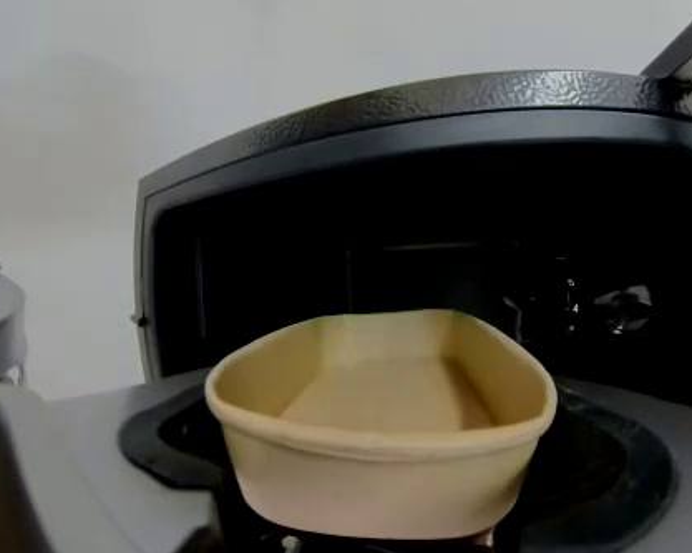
Which would the camera see as farther away: the spot at pixel column 297, row 130 or the spot at pixel column 500, row 103?
The spot at pixel column 297, row 130, it's more distant.

Which would the camera see as farther away: the spot at pixel column 276, row 155 or the spot at pixel column 258, row 78?
The spot at pixel column 258, row 78, it's more distant.

Which would the camera see as farther away: the spot at pixel column 410, row 32 or the spot at pixel column 226, row 75?
The spot at pixel column 226, row 75, it's more distant.

depth from camera for the spot at pixel column 276, row 93
That's 589 millimetres.

Tell me the distance between the spot at pixel column 276, row 155 and the spot at pixel column 297, row 130.
Close to 16 millimetres.

